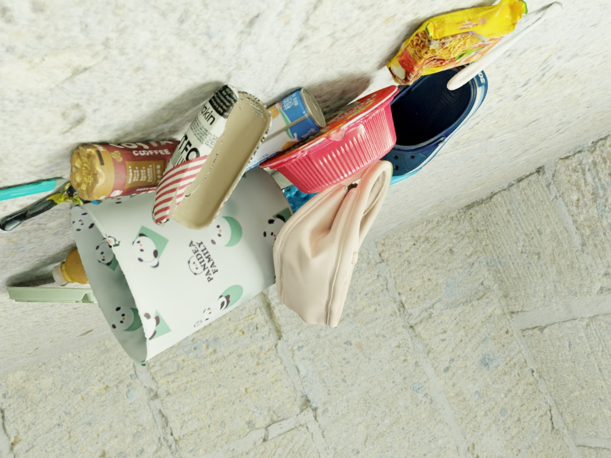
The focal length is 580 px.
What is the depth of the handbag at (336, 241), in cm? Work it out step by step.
Edges: (376, 161), (315, 324)
Actual span parallel to the image plane ≈ 23.4 cm
Span in the image = √((376 - 315)² + (324 - 161)²) = 174 px
Distance from the camera = focal length · actual span / span in the image = 580 · 23.4 / 174 = 78.0 cm
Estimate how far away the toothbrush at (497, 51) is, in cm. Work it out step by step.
Edges: (446, 87), (558, 2)
Actual span parallel to the image plane ≈ 17.5 cm
Span in the image = √((558 - 446)² + (87 - 2)²) = 141 px
Distance from the camera = focal length · actual span / span in the image = 580 · 17.5 / 141 = 72.0 cm
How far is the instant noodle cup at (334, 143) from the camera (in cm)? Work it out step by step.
Edges: (272, 168), (397, 86)
Actual span parallel to the image plane ≈ 18.7 cm
Span in the image = √((397 - 272)² + (168 - 86)²) = 149 px
Distance from the camera = focal length · actual span / span in the image = 580 · 18.7 / 149 = 72.8 cm
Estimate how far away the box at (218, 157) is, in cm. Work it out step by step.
Edges: (241, 91), (163, 224)
Actual span parallel to the image plane ≈ 16.3 cm
Span in the image = √((241 - 163)² + (224 - 91)²) = 154 px
Distance from the camera = focal length · actual span / span in the image = 580 · 16.3 / 154 = 61.4 cm
